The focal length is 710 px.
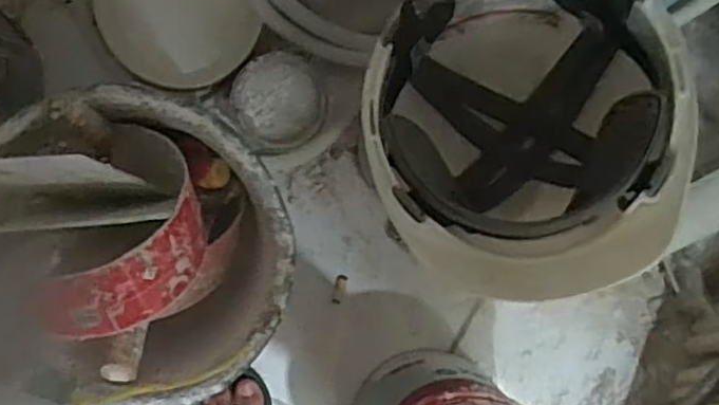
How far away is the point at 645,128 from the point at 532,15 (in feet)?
0.55

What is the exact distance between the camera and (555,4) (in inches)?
23.14

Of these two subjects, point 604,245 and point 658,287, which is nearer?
point 604,245

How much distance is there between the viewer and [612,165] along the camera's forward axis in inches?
20.11

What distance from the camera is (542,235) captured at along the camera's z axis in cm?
48.8

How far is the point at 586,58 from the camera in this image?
0.57 metres

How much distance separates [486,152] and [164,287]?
29.1cm

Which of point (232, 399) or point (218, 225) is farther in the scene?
point (232, 399)

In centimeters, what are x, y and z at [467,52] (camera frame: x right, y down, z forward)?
(8.8, -12.5, 62.9)

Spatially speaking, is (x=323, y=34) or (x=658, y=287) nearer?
(x=323, y=34)

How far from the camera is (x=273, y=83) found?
73.3cm

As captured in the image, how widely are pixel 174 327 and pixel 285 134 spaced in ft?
0.76

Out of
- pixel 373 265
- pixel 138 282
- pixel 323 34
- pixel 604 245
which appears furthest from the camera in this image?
pixel 373 265

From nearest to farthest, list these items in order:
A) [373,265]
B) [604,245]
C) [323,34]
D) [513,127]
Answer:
[604,245], [513,127], [323,34], [373,265]

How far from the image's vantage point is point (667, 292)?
0.84 meters

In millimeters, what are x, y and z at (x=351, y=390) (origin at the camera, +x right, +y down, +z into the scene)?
(-11, 220, 822)

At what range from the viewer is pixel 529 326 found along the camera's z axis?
2.761 feet

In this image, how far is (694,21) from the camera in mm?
780

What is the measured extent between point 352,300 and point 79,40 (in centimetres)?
42.8

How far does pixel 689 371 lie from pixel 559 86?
436 millimetres

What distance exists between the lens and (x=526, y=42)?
2.053 ft

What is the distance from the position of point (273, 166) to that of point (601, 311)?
407mm

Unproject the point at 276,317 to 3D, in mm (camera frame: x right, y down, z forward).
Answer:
(-70, 96, 580)
